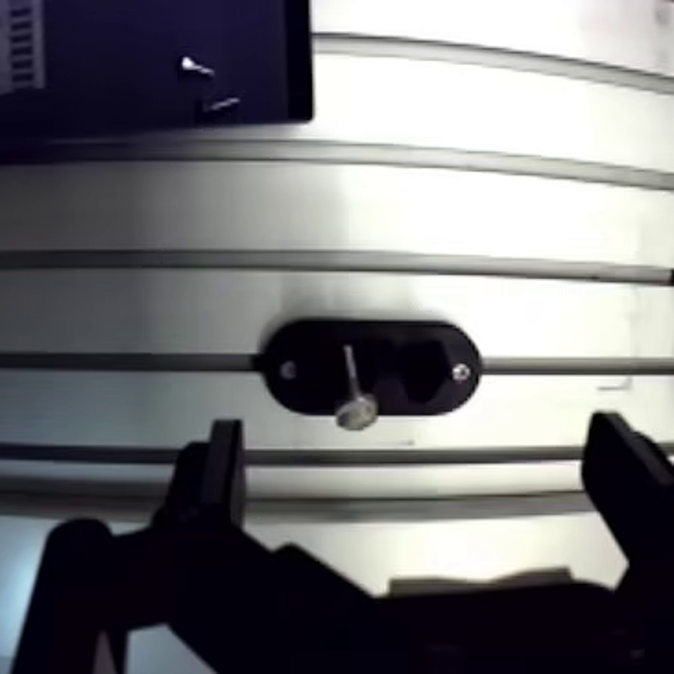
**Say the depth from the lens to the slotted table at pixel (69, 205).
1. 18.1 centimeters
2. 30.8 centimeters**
2. 30.8 centimeters

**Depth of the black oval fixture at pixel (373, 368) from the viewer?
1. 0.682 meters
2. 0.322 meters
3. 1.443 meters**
2. 0.322 meters

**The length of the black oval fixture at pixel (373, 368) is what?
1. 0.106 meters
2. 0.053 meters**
1. 0.106 meters

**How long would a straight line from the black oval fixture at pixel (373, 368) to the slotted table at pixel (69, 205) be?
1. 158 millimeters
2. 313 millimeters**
1. 158 millimeters

